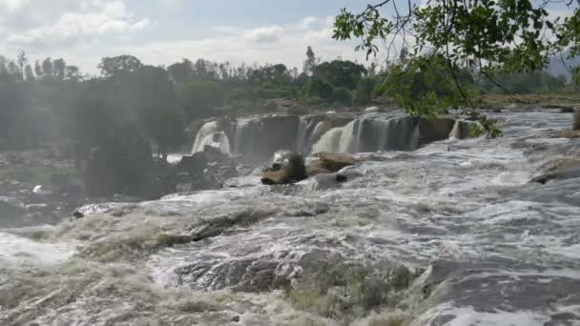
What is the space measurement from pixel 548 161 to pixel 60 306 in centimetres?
1033

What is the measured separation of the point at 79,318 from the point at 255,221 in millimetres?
3788

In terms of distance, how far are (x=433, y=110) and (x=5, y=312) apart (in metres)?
4.22

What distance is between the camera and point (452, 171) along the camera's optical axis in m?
11.8

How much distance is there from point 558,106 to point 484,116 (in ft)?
82.2

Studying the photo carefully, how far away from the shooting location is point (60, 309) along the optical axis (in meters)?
4.89

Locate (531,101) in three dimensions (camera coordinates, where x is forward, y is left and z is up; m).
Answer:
(29.14, -13.30, 3.38)

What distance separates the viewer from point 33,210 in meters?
26.3

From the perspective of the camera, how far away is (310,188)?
437 inches

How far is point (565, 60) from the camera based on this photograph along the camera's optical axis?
15.1ft

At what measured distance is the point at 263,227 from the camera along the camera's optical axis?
7.73 meters

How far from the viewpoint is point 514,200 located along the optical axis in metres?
8.37

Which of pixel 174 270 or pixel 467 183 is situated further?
pixel 467 183

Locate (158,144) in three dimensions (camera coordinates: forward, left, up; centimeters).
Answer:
(4078, 1009, 143)

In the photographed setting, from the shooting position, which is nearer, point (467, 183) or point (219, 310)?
point (219, 310)

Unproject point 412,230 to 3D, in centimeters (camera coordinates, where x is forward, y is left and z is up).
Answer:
(704, -163, -89)

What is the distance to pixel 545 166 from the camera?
11.2 meters

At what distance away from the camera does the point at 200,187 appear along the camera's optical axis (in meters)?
26.9

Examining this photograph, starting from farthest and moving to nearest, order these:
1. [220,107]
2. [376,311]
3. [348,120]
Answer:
[220,107]
[348,120]
[376,311]

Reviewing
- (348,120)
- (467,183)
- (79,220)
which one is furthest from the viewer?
(348,120)

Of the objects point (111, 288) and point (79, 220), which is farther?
point (79, 220)

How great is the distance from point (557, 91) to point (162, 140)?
3587 centimetres

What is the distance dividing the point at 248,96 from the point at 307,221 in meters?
51.5
